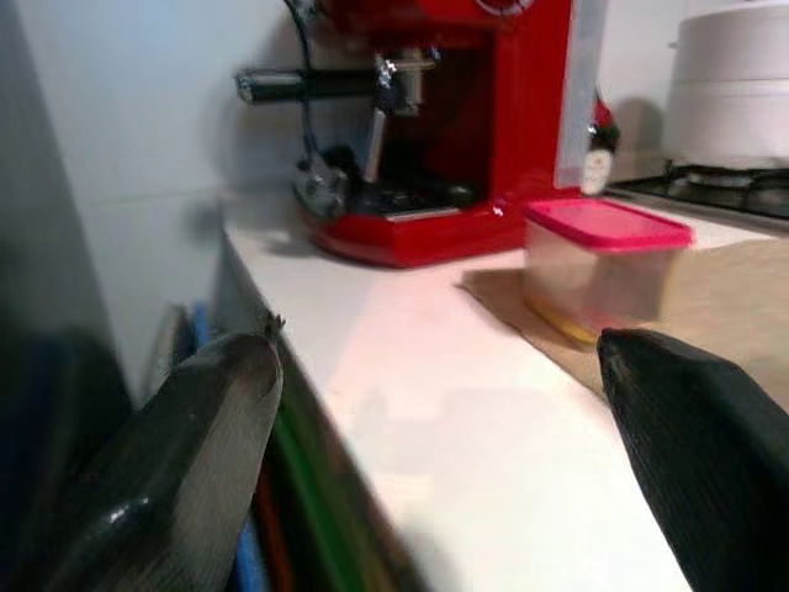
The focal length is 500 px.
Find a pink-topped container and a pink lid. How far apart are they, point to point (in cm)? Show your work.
Pink-topped container: pixel (600, 258), depth ≈ 26.3 cm
Pink lid: pixel (598, 225), depth ≈ 28.2 cm
Offset across the image ≈ 2.1 cm
Depth offset = 28.2 − 26.3 = 1.9 cm
Straight-line distance = √(offset across the image² + depth offset²) = √(2.1² + 1.9²) = 2.8 cm
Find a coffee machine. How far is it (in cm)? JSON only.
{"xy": [481, 85], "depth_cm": 42.6}
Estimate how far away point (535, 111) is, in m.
0.435
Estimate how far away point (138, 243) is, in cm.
55.9
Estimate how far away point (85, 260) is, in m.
0.470
